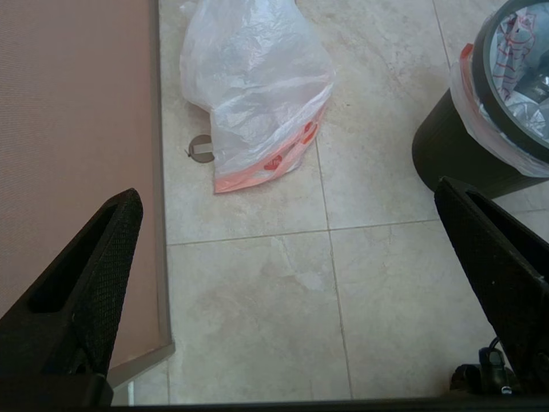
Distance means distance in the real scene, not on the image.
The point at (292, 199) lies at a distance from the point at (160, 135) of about 28 centimeters.
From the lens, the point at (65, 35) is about 45 centimeters away.
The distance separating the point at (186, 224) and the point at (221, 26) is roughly 34 centimeters.
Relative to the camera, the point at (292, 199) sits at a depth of 70 centimeters.
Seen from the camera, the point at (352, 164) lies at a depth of 73 centimeters.
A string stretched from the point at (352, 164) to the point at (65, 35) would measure 51 centimeters.
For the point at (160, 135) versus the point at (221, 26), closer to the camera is the point at (221, 26).
